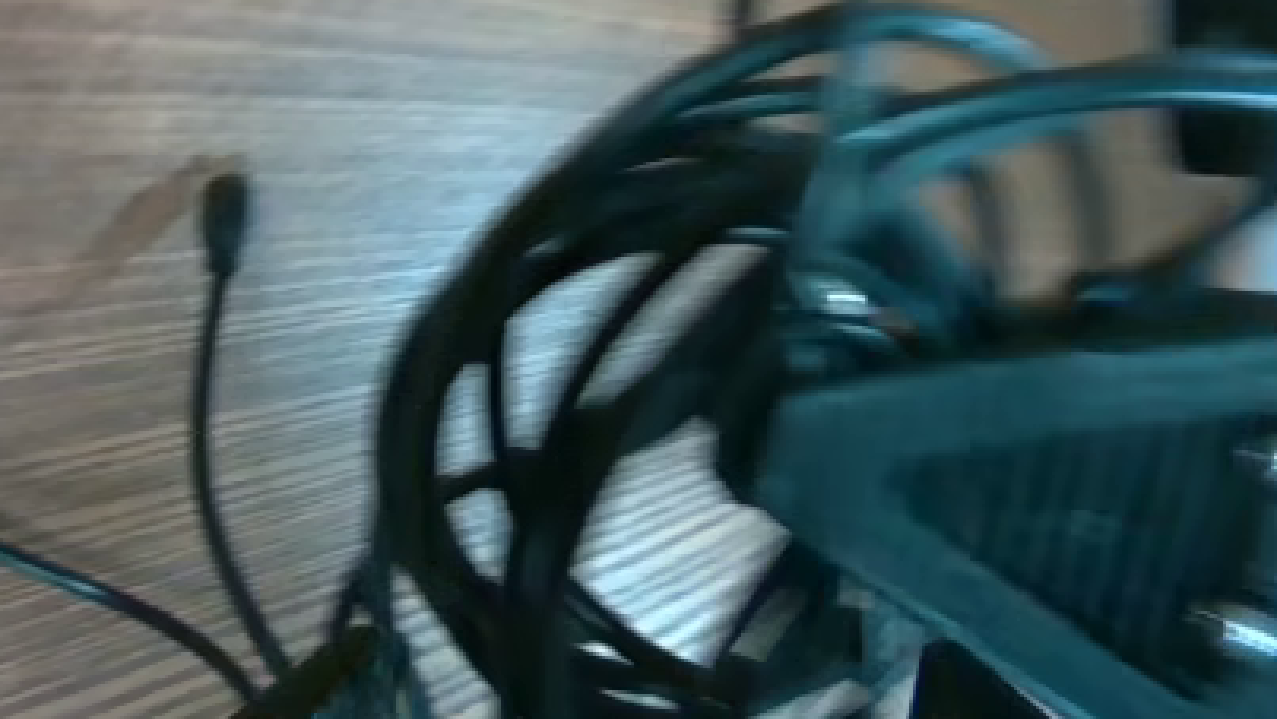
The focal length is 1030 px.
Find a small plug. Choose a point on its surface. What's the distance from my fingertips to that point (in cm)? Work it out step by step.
Where the fingertips would meet: pixel (656, 686), depth ~ 9.5 cm
Small plug: pixel (226, 194), depth ~ 20.8 cm
Forward = object depth - fingertip depth = 20.8 - 9.5 = 11.3 cm
Right of the fingertips ~ -8.9 cm
Down from the fingertips ~ -6.0 cm
Straight-line distance = sqrt(forward**2 + right**2 + down**2) = sqrt(11.3**2 + (-8.9)**2 + (-6.0)**2) = 15.6 cm
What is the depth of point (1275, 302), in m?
0.125
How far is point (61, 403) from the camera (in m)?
0.187
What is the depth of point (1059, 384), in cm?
11.5
